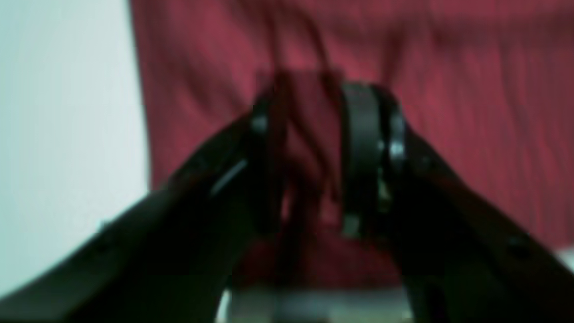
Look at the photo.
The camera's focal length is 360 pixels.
(1) What distance is there between point (x=20, y=226) and point (x=56, y=209)? (in millimeters) Just the number.
Solution: 22
(2) What's the camera's distance to point (x=20, y=226)? (in millimeters) Just the number.
Solution: 185
(3) Of the two, point (x=56, y=209) and point (x=532, y=286), which one is farther back?
Solution: point (x=56, y=209)
(4) What depth would a depth sensor at the camera report for point (x=32, y=224)? (in millimeters) Just the number.
Solution: 183
(5) Work out how far point (x=185, y=85) is from the camera's viewpoint. (in millimeters) Just the number.
Solution: 157
(6) Say the depth of point (x=18, y=147). (in millimeters) Just the number.
Solution: 182
